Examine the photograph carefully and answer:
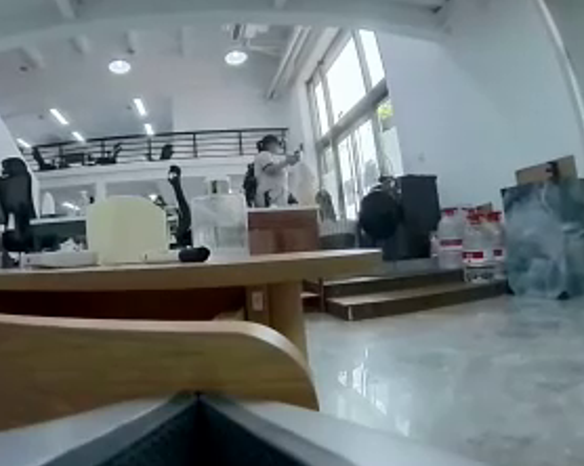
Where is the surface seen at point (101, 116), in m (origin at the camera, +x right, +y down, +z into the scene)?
(-3.980, -2.598, 5.767)

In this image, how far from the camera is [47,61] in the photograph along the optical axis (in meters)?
5.165

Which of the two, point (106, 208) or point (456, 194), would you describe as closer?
point (106, 208)

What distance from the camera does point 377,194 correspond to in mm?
3359

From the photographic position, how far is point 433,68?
3.718 meters

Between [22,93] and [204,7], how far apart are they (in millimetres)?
5880

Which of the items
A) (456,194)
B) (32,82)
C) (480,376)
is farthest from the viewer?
(32,82)

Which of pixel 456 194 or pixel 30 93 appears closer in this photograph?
pixel 456 194

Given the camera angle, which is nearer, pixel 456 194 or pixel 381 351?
pixel 381 351

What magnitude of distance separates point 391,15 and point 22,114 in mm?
7311

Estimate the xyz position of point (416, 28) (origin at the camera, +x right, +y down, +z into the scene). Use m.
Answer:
(1.488, -2.210, 3.232)

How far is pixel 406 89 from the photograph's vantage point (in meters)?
4.294

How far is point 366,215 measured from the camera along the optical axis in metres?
3.296

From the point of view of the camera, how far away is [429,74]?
12.531 ft

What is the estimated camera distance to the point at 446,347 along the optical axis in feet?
4.594

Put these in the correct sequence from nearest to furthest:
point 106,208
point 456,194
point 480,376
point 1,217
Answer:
point 106,208, point 480,376, point 1,217, point 456,194

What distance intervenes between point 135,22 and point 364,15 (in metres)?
2.298

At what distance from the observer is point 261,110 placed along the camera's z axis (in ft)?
22.370

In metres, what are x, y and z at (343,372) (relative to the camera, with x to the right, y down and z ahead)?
(0.216, 0.536, 1.212)

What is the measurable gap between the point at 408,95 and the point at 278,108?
340.6 cm

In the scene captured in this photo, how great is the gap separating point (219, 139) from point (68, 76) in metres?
3.787

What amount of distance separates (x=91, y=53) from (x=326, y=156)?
5803 mm

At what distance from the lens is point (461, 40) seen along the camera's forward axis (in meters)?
3.206
